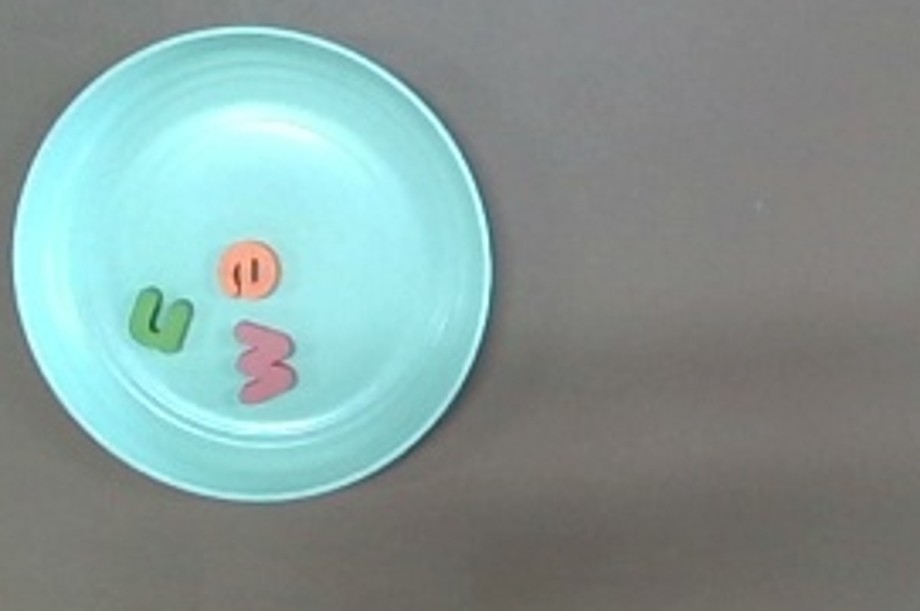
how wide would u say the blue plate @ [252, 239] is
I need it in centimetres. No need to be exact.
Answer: 20 cm, roughly.
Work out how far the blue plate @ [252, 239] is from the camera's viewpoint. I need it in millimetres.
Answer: About 562 mm from the camera.
